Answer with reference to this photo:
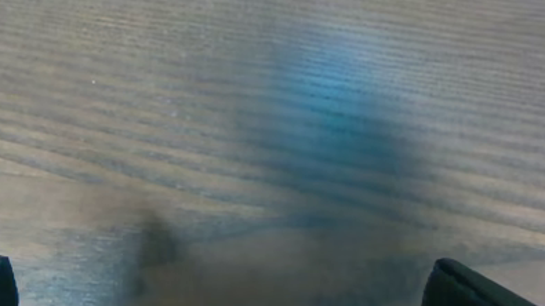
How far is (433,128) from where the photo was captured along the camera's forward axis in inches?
7.89

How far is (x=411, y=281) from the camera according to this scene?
0.176 meters

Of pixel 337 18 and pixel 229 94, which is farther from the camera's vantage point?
pixel 337 18

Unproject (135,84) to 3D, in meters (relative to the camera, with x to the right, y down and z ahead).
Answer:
(-0.061, -0.030, 0.191)

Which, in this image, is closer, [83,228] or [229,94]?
[83,228]

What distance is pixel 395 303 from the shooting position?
172mm

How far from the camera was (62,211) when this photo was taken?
0.550 ft

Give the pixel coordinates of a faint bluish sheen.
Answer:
[335,109]

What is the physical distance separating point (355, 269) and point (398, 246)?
0.019 meters

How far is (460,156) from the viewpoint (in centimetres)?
19.7

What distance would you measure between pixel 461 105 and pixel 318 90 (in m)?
0.063

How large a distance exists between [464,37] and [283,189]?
116mm

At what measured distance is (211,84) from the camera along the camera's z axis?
19.6cm

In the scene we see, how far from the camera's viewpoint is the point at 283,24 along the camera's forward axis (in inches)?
8.35

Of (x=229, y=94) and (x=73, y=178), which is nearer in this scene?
(x=73, y=178)

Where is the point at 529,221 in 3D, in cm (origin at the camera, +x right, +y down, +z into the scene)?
(9.9, 2.6, 19.0)

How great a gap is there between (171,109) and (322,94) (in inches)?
2.60

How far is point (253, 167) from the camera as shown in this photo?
0.604 feet
